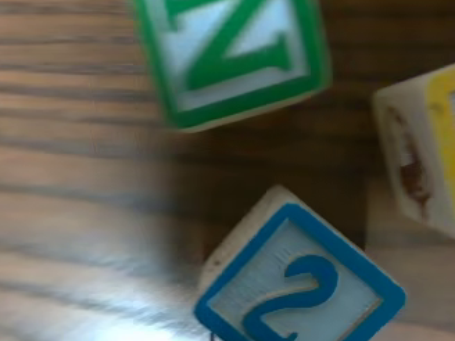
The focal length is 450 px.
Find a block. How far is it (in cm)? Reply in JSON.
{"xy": [230, 27], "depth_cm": 7.7}
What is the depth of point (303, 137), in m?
0.108
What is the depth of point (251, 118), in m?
0.109
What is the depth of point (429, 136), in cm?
7.8
